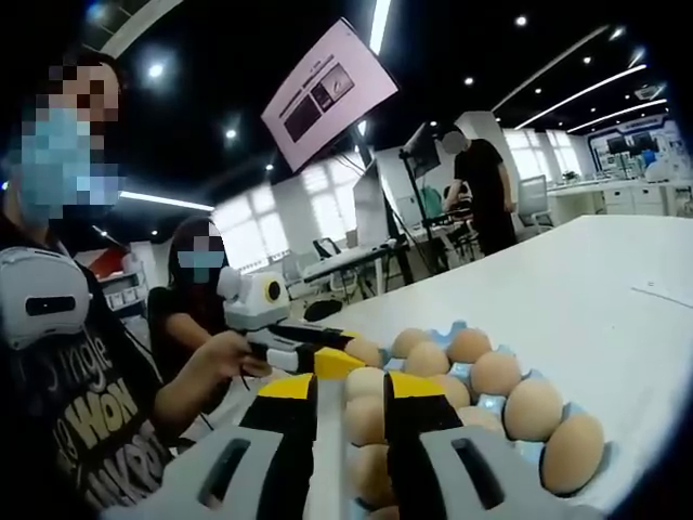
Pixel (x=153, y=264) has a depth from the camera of 3.550m.
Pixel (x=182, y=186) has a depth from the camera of 3.074m.
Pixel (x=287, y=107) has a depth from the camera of 0.721m.
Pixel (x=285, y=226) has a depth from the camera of 4.355m.
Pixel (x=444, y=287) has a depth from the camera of 0.476m.
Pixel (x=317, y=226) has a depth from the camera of 4.365m.
